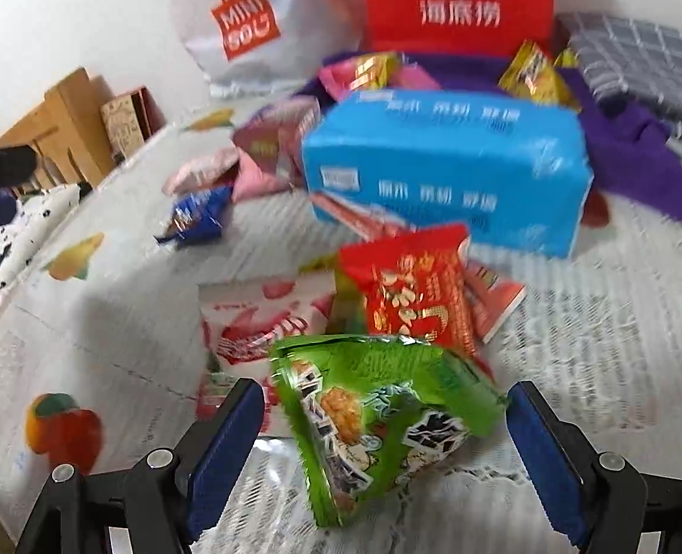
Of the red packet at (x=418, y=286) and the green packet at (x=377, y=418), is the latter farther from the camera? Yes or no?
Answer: no
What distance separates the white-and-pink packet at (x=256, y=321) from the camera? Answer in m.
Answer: approx. 0.16 meters
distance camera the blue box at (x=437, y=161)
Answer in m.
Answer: approx. 0.17 meters
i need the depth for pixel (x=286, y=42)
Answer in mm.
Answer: approx. 393 millimeters
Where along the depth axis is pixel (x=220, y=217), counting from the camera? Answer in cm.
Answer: approx. 25 centimeters
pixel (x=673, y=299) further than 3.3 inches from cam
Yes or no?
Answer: yes
